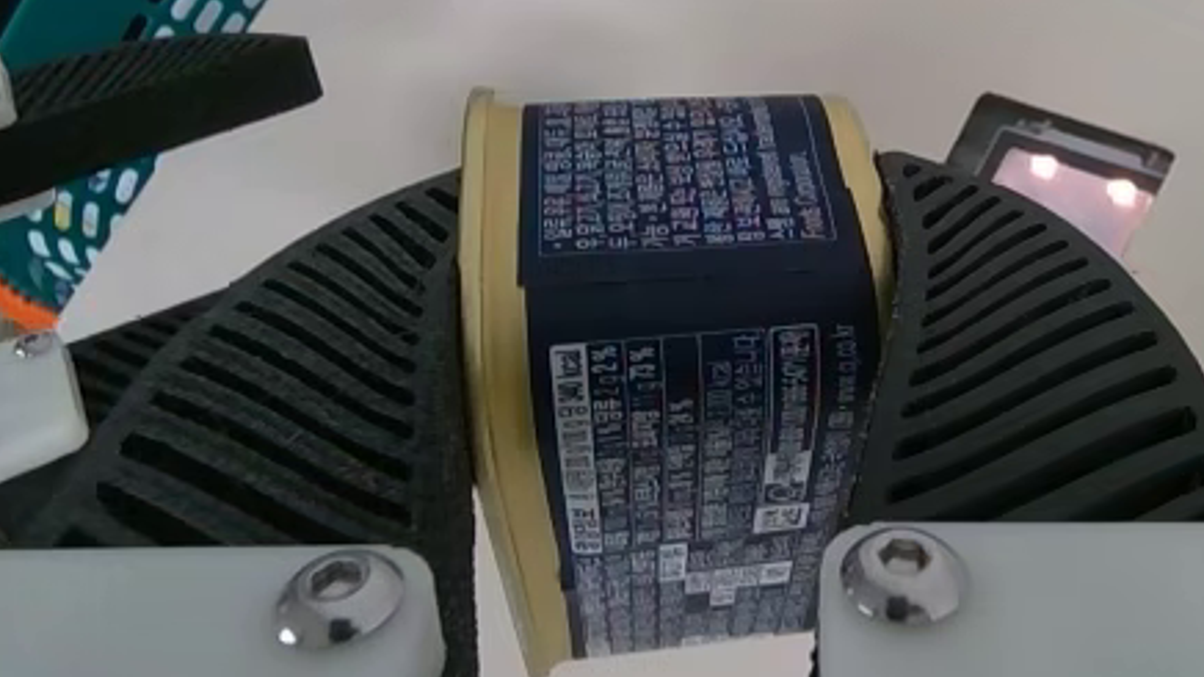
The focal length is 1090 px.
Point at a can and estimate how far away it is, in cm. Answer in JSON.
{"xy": [677, 269], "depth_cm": 10.7}
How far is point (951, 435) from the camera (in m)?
0.09
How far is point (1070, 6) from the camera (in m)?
0.34
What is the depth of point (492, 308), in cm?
10.3
